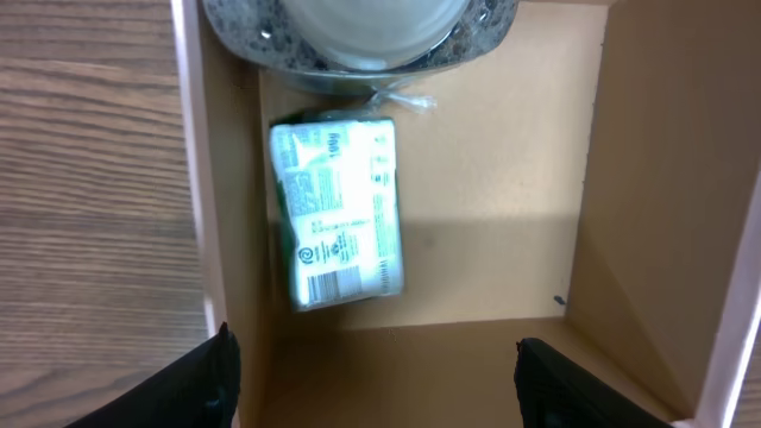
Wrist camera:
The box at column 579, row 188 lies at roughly 22.5 cm from the camera.
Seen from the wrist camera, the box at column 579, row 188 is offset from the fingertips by 11.6 cm right.
